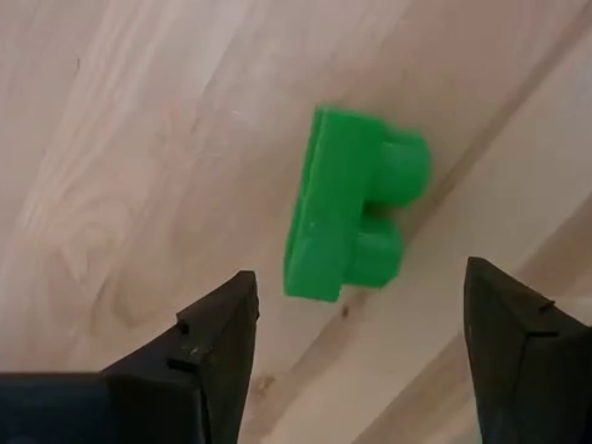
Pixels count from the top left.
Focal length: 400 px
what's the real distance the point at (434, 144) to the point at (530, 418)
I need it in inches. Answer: 4 in
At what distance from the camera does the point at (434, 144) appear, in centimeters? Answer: 15 cm
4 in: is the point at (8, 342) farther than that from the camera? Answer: yes
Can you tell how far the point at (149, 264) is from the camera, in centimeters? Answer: 18 cm
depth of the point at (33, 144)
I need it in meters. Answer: 0.17 m
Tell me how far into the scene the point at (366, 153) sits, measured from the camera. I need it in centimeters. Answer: 13 cm
